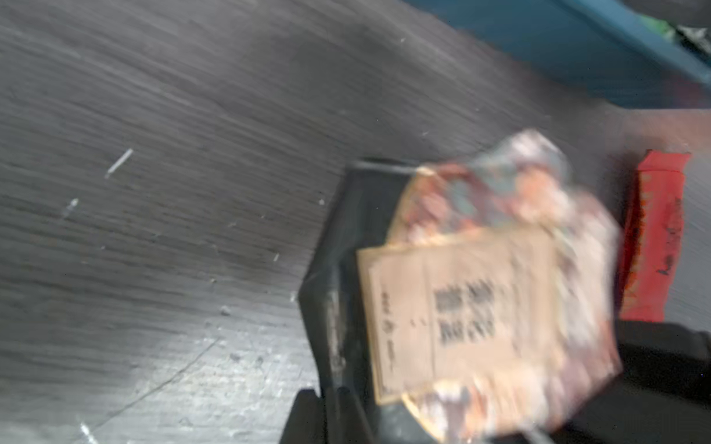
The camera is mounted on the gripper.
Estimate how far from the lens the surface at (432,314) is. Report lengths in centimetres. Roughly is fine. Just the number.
10

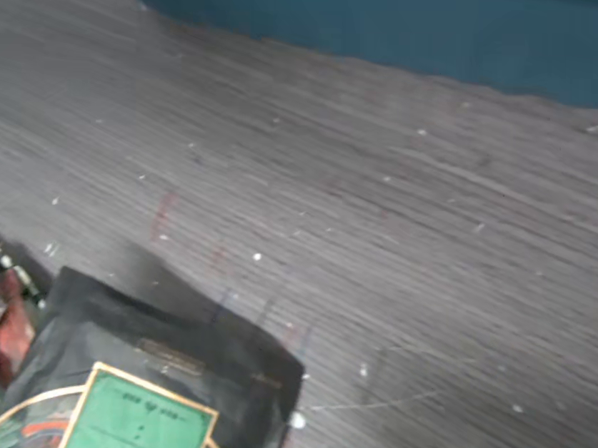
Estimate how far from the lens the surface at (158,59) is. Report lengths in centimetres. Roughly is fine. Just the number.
19

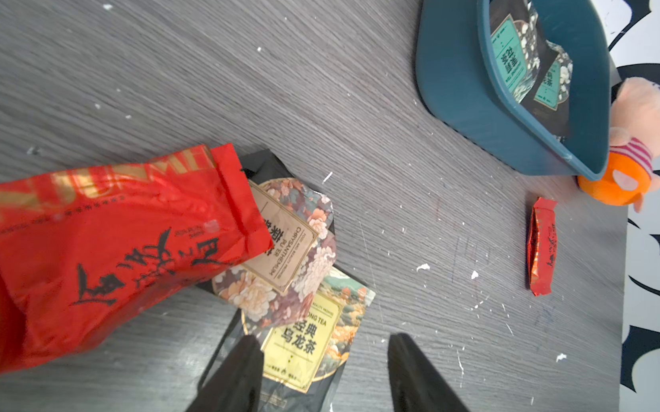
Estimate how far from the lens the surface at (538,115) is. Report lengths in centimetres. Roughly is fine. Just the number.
26

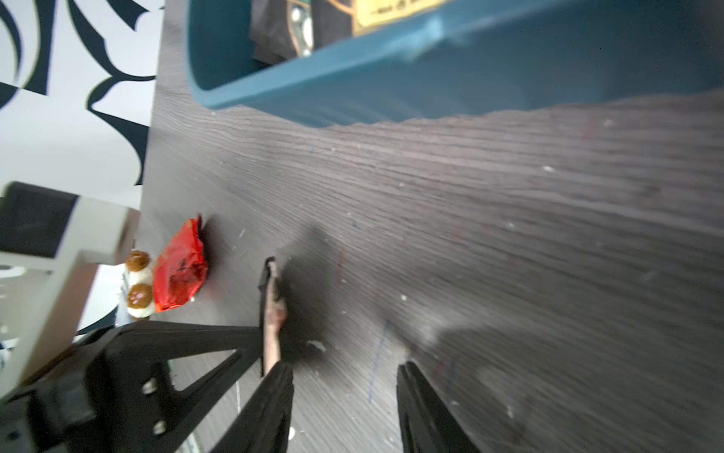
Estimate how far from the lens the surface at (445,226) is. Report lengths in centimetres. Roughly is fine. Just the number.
10

